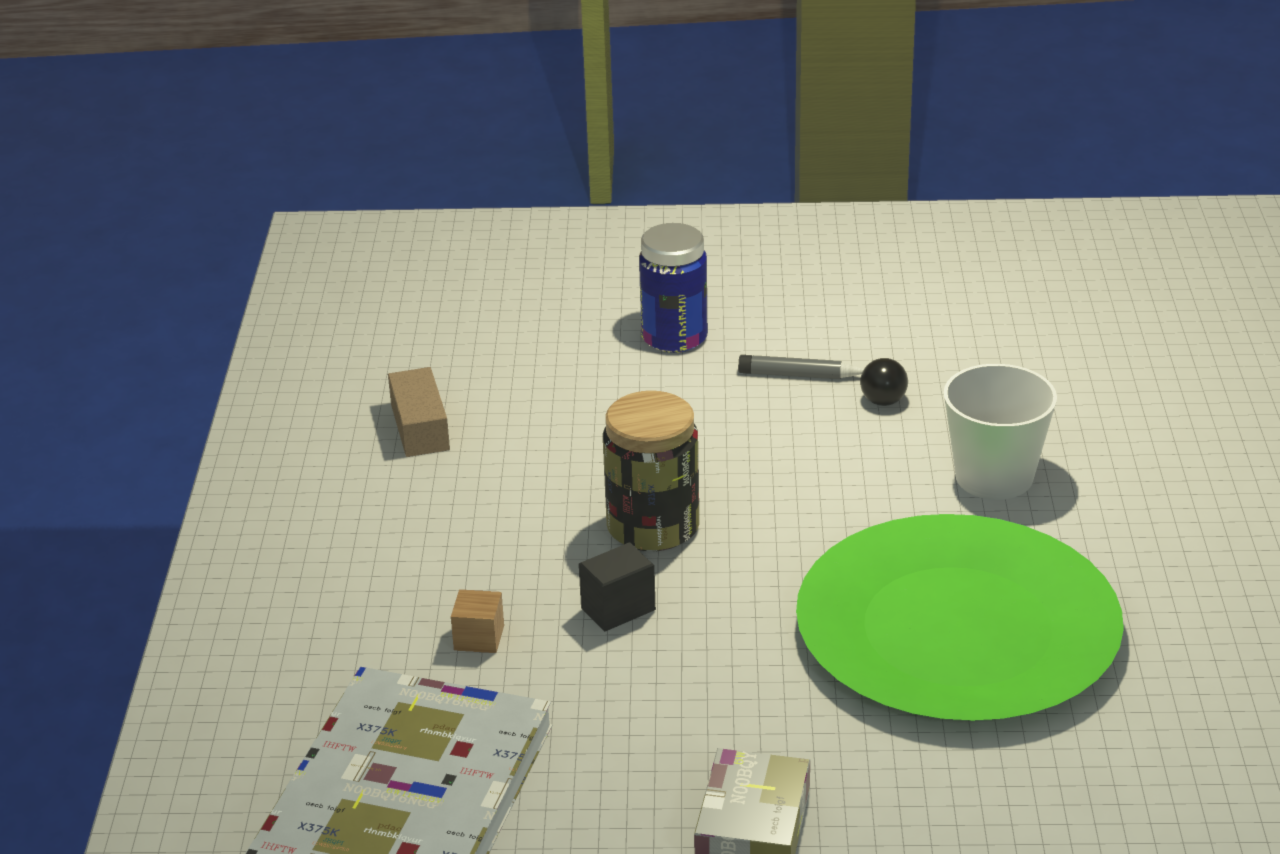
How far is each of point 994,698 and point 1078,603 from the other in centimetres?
13.2

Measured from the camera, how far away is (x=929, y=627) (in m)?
1.774

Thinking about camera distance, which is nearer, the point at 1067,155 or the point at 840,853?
the point at 840,853

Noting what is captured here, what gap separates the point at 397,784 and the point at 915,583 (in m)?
0.451

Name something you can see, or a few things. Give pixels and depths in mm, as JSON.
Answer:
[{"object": "cup", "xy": [1006, 444], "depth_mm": 1868}, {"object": "block", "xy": [617, 586], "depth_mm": 1769}]

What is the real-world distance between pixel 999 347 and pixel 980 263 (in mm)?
149

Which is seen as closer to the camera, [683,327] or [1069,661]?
[1069,661]

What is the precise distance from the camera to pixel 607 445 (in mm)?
1830

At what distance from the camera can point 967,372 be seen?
1922 millimetres

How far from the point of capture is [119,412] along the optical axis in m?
3.165

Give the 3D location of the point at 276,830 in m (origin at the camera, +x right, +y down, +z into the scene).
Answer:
(-0.248, 0.276, 1.587)

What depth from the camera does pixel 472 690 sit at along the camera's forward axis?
1.700 m

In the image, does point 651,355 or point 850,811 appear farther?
point 651,355

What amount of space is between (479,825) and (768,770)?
0.669ft

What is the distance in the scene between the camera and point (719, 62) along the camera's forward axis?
13.134 ft

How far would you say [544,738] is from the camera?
1688mm

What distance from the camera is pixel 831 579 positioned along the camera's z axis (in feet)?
5.940

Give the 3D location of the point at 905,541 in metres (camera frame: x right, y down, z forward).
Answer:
(0.211, 0.091, 1.850)
